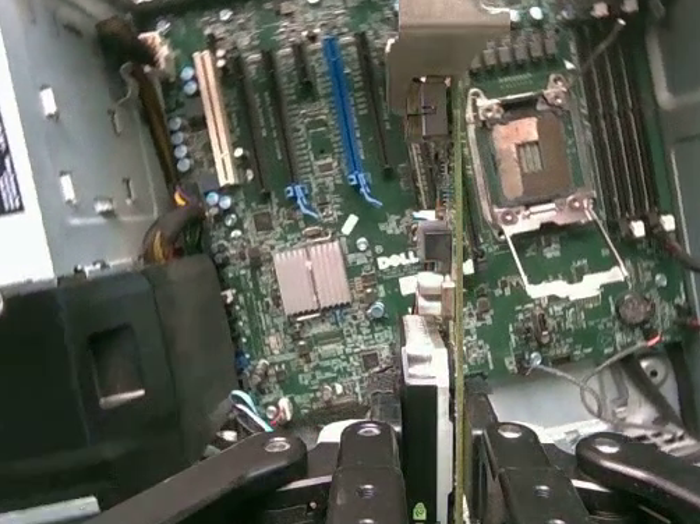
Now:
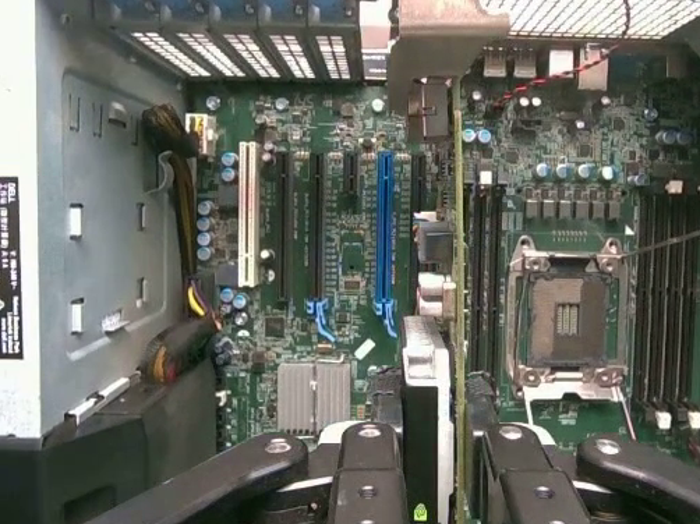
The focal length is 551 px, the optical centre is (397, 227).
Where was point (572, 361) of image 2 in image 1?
[543, 195]
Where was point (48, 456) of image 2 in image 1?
[65, 294]
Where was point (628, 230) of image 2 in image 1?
[568, 64]
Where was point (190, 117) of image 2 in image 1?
[143, 36]
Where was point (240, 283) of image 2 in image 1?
[222, 183]
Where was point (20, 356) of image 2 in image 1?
[21, 209]
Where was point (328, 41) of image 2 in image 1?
out of view
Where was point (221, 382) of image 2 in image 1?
[224, 282]
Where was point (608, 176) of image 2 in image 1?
[538, 16]
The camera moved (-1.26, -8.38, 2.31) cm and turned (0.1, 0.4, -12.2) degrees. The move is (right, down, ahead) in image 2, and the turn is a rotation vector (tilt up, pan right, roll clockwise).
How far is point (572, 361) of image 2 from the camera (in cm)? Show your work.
Same point in image 1: (543, 195)
Lens distortion: small
With the camera's turn undone = (543, 195) rotated by (-0.1, -0.4, 12.2) degrees = (542, 227)
Parallax in y = 227 - 361 = -134 px
Pixels from centre = 227 - 227 = 0 px
Depth = (focal length * move down - pixels from centre * move ahead) / parallax = (551 * (-8.38) - 0 * 2.31) / (-134) = (-4617.38 - 0) / (-134) = -4617.38 / (-134) = 34.5 cm
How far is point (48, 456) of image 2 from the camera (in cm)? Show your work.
Same point in image 1: (65, 294)
Lens distortion: small
With the camera's turn undone = (65, 294) rotated by (-0.1, -0.4, 12.2) degrees = (53, 223)
Parallax in y = 223 - 456 = -233 px
Pixels from centre = 223 - 227 = -4 px
Depth = (focal length * move down - pixels from centre * move ahead) / parallax = (551 * (-8.38) - (-4) * 2.31) / (-233) = (-4617.38 - (-9.24)) / (-233) = -4608.14 / (-233) = 19.8 cm
